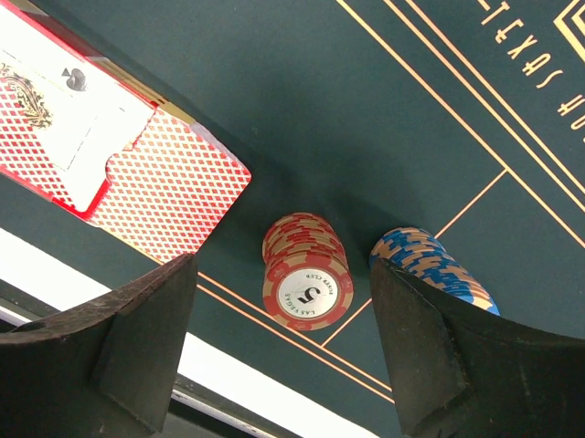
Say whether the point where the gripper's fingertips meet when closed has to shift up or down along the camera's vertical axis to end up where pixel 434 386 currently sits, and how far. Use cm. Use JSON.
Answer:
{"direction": "down", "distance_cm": 2.1}

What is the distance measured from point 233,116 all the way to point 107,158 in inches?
2.32

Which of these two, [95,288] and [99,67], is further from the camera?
[95,288]

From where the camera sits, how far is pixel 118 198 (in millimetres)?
163

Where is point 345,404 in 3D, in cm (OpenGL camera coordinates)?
(3.9, -13.3, -25.3)

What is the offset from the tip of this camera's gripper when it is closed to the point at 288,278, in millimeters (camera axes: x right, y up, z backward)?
(2, -7, -4)

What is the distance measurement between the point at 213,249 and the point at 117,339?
0.390ft

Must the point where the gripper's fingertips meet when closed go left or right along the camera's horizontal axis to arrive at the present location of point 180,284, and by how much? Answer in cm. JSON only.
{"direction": "left", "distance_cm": 3.6}

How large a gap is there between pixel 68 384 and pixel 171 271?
5.9cm

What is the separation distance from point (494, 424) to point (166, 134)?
146 mm

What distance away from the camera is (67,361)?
0.204 ft

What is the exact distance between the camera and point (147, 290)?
3.99 inches

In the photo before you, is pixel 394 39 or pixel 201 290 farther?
pixel 201 290

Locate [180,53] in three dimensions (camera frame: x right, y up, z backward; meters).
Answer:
(-0.049, 0.073, -0.158)

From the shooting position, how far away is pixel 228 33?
0.512ft

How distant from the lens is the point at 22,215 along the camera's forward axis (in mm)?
186

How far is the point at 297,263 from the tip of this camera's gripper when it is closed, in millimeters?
6

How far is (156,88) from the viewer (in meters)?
0.16

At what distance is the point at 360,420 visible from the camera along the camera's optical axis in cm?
26.0

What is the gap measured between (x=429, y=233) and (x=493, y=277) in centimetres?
5.4

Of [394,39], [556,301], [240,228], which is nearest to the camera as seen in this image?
[394,39]

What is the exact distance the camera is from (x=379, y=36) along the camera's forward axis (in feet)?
0.52

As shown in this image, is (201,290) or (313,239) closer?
(313,239)

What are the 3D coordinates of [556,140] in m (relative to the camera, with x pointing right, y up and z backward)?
(0.136, 0.040, -0.182)

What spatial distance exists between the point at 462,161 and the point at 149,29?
161 mm

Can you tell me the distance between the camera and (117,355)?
0.08 metres

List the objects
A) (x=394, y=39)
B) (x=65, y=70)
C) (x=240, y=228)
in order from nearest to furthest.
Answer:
(x=65, y=70), (x=394, y=39), (x=240, y=228)
